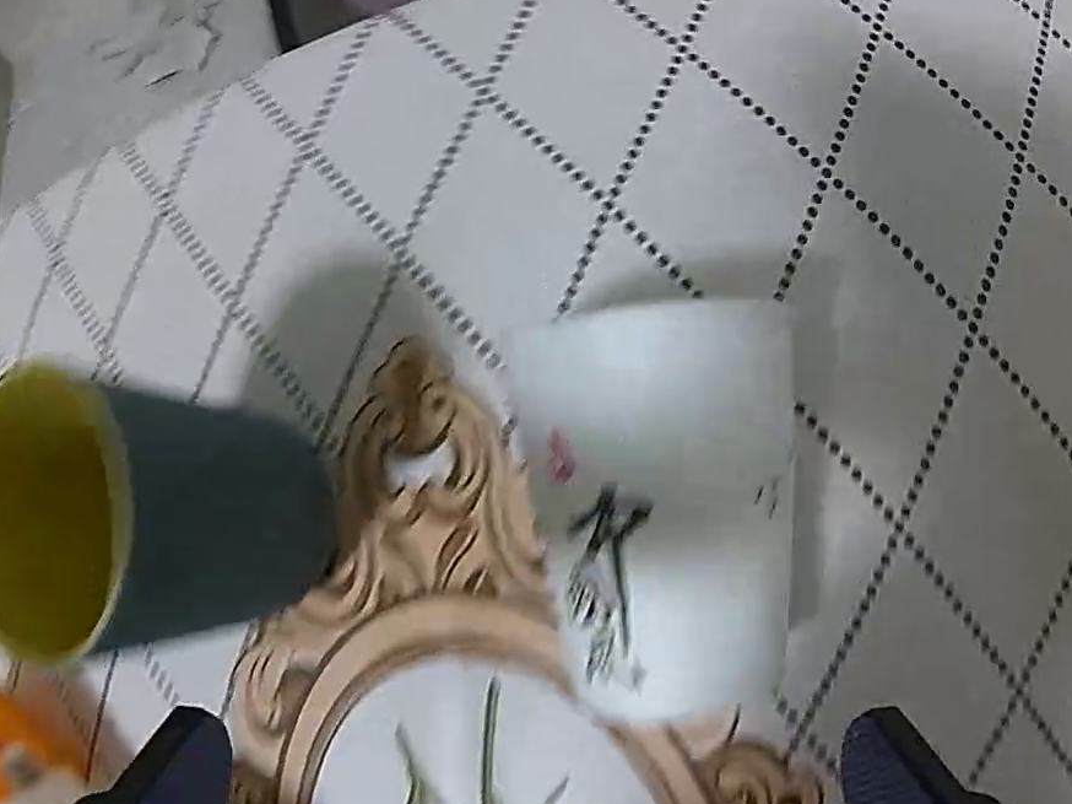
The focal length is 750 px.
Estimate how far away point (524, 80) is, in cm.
23.2
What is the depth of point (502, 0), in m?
0.234
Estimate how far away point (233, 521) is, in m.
0.175
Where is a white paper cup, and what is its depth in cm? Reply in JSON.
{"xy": [653, 421], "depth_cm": 15.6}
